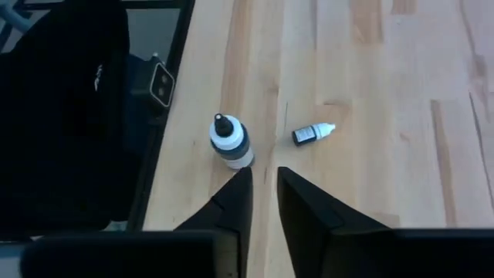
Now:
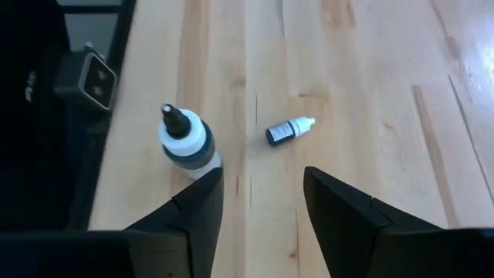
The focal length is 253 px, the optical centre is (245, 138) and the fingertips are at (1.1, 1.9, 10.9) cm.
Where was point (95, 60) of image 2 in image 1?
[160, 68]
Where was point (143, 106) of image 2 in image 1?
[194, 103]
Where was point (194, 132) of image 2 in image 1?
[235, 133]
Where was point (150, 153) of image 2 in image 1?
[197, 144]
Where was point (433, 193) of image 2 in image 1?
[437, 199]
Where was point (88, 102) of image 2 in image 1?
[154, 101]
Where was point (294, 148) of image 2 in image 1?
[315, 149]
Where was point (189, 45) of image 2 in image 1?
[233, 55]
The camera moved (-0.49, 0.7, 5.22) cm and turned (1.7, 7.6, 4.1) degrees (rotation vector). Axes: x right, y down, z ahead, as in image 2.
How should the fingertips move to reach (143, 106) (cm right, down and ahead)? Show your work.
Same point in image 1: (194, 103)
Lens distortion: small
Without the rotation = (194, 103) rotated by (-1.7, -7.6, -4.1) degrees = (156, 115)
Shift in x = 156 - 143 = 13 px
Pixels from centre = 156 - 245 = -89 px
Depth = (focal length · move right - pixels from centre · move ahead) / shift = (253 · (-0.49) - (-89) · 5.22) / 13 = (-123.97 - (-464.58)) / 13 = 340.61 / 13 = 26.2 cm
Right of the camera = (x - centre x) · depth / focal length = (143 - 245) · 26.2 / 253 = -10.6 cm
Down from the camera = (y - centre y) · depth / focal length = (106 - 138) · 26.2 / 253 = -3.3 cm
From the fingertips = (right, down, depth) - fingertips = (-10.6, -3.3, 26.2) - (1.1, 1.9, 10.9) = (-11.7, -5.2, 15.3) cm
Between the fingers? no
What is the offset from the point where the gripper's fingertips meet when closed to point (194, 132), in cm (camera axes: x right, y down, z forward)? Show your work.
Same point in image 1: (235, 133)
Lens distortion: small
Without the rotation = (235, 133) rotated by (-1.7, -7.6, -4.1) degrees = (201, 142)
Shift in y = 142 - 132 = 10 px
Pixels from centre = 142 - 138 = 4 px
Depth = (focal length · move down - pixels from centre · move ahead) / shift = (253 · 0.7 - 4 · 5.22) / 10 = (177.1 - 20.88) / 10 = 156.22 / 10 = 15.6 cm
Right of the camera = (x - centre x) · depth / focal length = (194 - 245) · 15.6 / 253 = -3.1 cm
Down from the camera = (y - centre y) · depth / focal length = (132 - 138) · 15.6 / 253 = -0.4 cm
From the fingertips = (right, down, depth) - fingertips = (-3.1, -0.4, 15.6) - (1.1, 1.9, 10.9) = (-4.2, -2.3, 4.7) cm
Between the fingers? no
